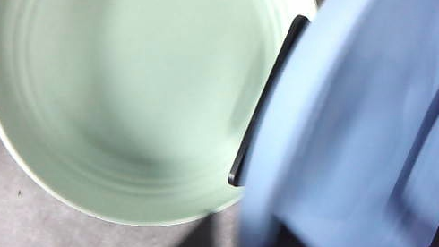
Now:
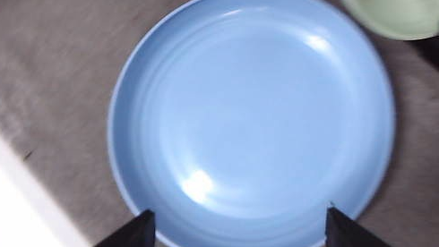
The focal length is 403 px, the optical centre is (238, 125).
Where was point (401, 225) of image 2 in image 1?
out of view
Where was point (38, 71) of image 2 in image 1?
out of view
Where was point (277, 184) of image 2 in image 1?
out of view
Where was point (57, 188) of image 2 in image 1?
out of view
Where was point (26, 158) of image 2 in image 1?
out of view
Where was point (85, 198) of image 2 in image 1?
out of view
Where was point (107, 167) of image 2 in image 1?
out of view
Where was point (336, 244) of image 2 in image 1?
on the gripper
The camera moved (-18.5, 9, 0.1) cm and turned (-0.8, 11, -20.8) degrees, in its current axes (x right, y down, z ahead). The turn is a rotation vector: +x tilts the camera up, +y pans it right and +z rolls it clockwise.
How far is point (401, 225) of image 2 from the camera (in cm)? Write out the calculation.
In image 1: out of view, so can't triangulate
Depth by eye ~ 28.0 cm
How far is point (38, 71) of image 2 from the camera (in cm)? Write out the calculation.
In image 1: out of view, so can't triangulate
Depth by eye ~ 34.5 cm
